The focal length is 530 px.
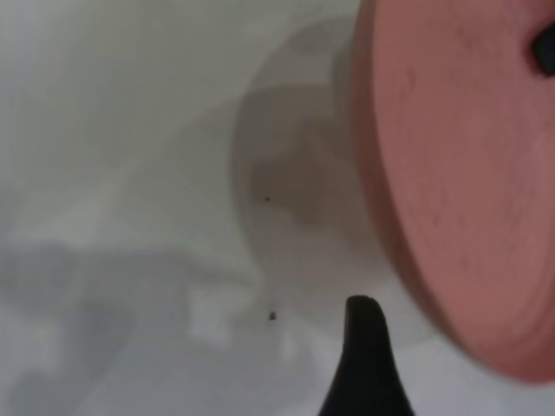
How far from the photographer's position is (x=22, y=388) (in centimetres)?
24.9

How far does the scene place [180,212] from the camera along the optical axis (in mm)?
287

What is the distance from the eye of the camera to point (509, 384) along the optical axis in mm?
346

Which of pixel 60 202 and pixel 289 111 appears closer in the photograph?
pixel 60 202

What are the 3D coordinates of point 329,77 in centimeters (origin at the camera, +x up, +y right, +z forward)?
(8.6, 2.8, 33.2)

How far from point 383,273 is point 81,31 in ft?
0.717

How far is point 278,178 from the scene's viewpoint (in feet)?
1.018

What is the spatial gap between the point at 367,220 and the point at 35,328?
0.626 feet

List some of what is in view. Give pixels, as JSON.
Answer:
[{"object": "plate", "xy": [460, 172]}]

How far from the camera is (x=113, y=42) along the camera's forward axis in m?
0.289

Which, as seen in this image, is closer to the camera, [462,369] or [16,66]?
[16,66]

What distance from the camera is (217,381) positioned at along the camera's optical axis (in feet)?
0.920

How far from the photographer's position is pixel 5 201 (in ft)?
0.850

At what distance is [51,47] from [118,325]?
0.485 feet

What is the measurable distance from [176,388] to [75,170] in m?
0.123

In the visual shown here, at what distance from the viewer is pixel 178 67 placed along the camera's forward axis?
0.299 metres

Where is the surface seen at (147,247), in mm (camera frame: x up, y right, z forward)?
(-17, -71, 279)
